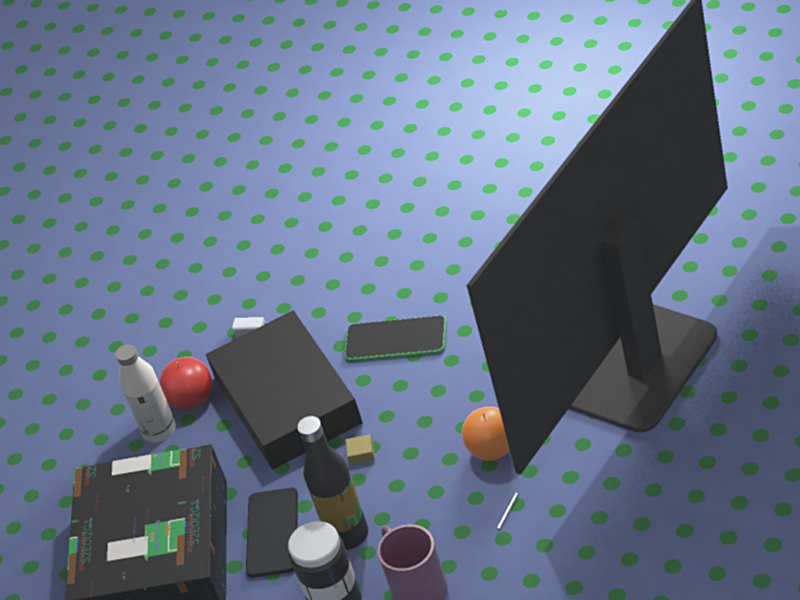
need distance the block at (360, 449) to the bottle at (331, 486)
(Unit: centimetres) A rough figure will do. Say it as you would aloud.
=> twenty centimetres
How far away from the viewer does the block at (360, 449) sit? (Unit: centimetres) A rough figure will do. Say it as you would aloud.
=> three hundred sixteen centimetres
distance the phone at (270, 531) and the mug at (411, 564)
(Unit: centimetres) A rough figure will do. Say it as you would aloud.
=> twenty-two centimetres
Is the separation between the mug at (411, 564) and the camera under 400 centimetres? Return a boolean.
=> true
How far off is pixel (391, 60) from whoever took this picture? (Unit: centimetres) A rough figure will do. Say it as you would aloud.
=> three hundred seventy-nine centimetres
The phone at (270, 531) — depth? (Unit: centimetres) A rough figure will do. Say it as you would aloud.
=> three hundred eleven centimetres
